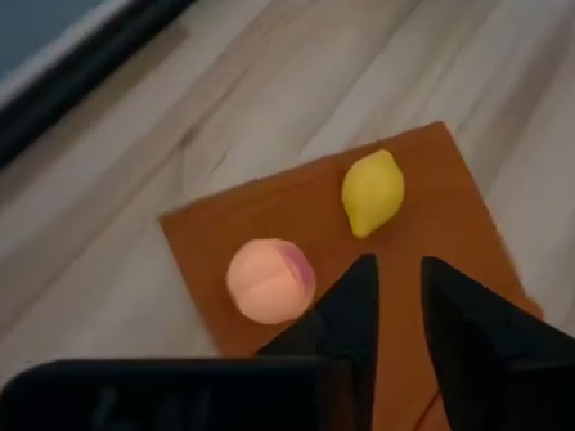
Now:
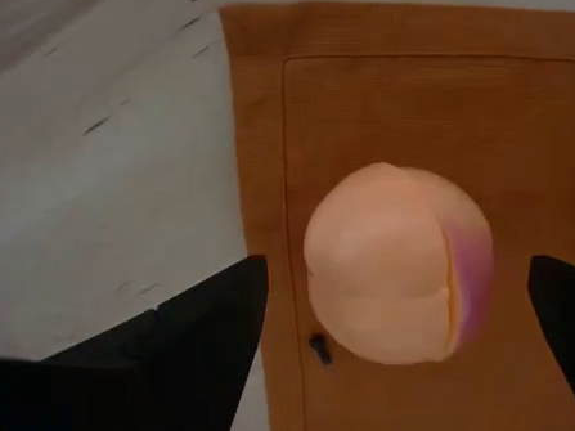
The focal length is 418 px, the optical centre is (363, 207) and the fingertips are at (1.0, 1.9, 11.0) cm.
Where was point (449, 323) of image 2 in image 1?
[295, 281]
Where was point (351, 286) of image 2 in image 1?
[249, 282]
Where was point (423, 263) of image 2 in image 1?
[274, 266]
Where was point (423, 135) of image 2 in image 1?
[259, 232]
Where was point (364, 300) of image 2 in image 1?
[255, 287]
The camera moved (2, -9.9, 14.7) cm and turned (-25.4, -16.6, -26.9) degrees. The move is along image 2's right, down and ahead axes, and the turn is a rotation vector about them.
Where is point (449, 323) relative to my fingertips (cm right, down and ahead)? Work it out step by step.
In image 1: (295, 281)
Lens distortion: small
Corrected for the turn = (295, 281) rotated by (25.4, 16.6, 26.9) degrees = (432, 87)
Shift in y = 87 - 323 = -236 px
Pixels from centre = 87 - 207 = -120 px
Depth = (focal length * move down - pixels from centre * move ahead) / shift = (418 * (-9.9) - (-120) * 14.7) / (-236) = (-4138.2 - (-1764)) / (-236) = -2374.2 / (-236) = 10.1 cm
Right of the camera = (x - centre x) * depth / focal length = (449 - 363) * 10.1 / 418 = 2.1 cm
Down from the camera = (y - centre y) * depth / focal length = (323 - 207) * 10.1 / 418 = 2.8 cm
From the fingertips = (right, down, depth) - fingertips = (2.1, 2.8, 10.1) - (1.0, 1.9, 11.0) = (1.1, 0.9, -0.9) cm
Would closing now pinch that exact spot? yes
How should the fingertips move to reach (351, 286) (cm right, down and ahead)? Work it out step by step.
In image 1: (249, 282)
Lens distortion: small
Corrected for the turn = (249, 282) rotated by (25.4, 16.6, 26.9) degrees = (391, 67)
Shift in y = 67 - 286 = -219 px
Pixels from centre = 67 - 207 = -140 px
Depth = (focal length * move down - pixels from centre * move ahead) / shift = (418 * (-9.9) - (-140) * 14.7) / (-219) = (-4138.2 - (-2058)) / (-219) = -2080.2 / (-219) = 9.5 cm
Right of the camera = (x - centre x) * depth / focal length = (351 - 363) * 9.5 / 418 = -0.3 cm
Down from the camera = (y - centre y) * depth / focal length = (286 - 207) * 9.5 / 418 = 1.8 cm
From the fingertips = (right, down, depth) - fingertips = (-0.3, 1.8, 9.5) - (1.0, 1.9, 11.0) = (-1.3, -0.1, -1.5) cm
Would closing now pinch that exact spot? yes
